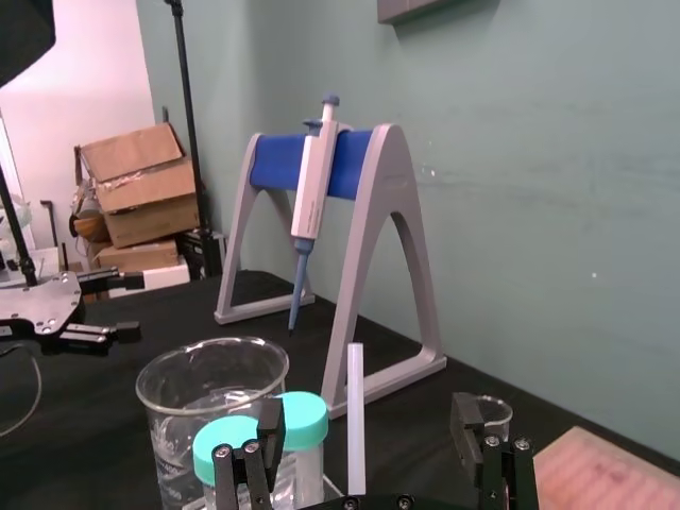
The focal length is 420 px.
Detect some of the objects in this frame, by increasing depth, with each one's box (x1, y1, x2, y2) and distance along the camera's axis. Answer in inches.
white plastic stick: [347, 343, 366, 495], 6.5 in
clear glass beaker: [136, 337, 289, 510], 11.5 in
clear glass beaker: [476, 395, 513, 441], 13.4 in
pipette stand: [215, 124, 446, 418], 14.8 in
pipette: [288, 95, 341, 335], 16.5 in
black tripod stand: [165, 0, 221, 277], 47.7 in
cardboard box: [82, 123, 199, 249], 67.9 in
cardboard box: [97, 240, 178, 272], 69.7 in

